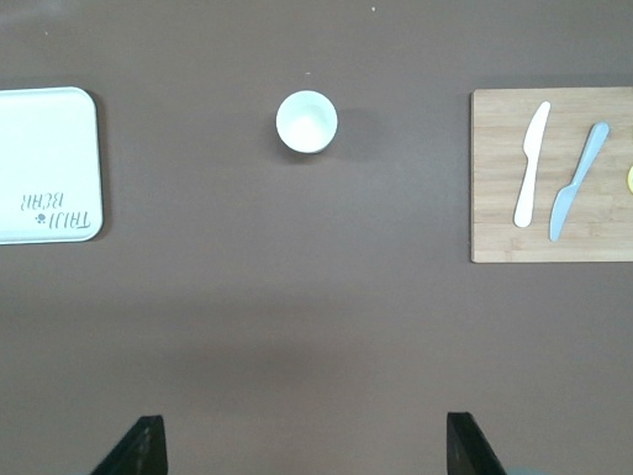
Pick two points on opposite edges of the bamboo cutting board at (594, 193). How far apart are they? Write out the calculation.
Physical size ≈ 23.6 cm
Edges: (593, 88), (595, 261)
Apparent size = √((595 − 593)² + (261 − 88)²) = 173 px
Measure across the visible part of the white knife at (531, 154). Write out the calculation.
Physical size ≈ 16.9 cm
Edges: (519, 225), (540, 104)
Apparent size = √((540 − 519)² + (225 − 104)²) = 123 px
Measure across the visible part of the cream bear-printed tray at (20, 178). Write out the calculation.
Physical size ≈ 22.0 cm
Edges: (15, 90), (21, 242)
Apparent size = √((21 − 15)² + (242 − 90)²) = 152 px
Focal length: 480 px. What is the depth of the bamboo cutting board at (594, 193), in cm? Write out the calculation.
Distance = focal length × physical size ÷ apparent size = 480 × 23.6 ÷ 173 = 65.5 cm
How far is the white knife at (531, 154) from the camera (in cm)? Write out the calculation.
Distance = focal length × physical size ÷ apparent size = 480 × 16.9 ÷ 123 = 66.0 cm
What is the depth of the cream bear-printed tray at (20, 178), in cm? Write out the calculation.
Distance = focal length × physical size ÷ apparent size = 480 × 22.0 ÷ 152 = 69.5 cm
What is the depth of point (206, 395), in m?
0.701
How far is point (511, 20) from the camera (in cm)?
65.8
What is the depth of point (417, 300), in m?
0.682
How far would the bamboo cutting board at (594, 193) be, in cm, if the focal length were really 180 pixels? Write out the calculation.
Distance = focal length × physical size ÷ apparent size = 180 × 23.6 ÷ 173 = 24.6 cm
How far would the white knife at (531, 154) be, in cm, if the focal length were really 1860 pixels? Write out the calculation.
Distance = focal length × physical size ÷ apparent size = 1860 × 16.9 ÷ 123 = 255.6 cm
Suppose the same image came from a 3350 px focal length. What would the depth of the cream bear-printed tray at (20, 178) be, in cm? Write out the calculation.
Distance = focal length × physical size ÷ apparent size = 3350 × 22.0 ÷ 152 = 484.9 cm
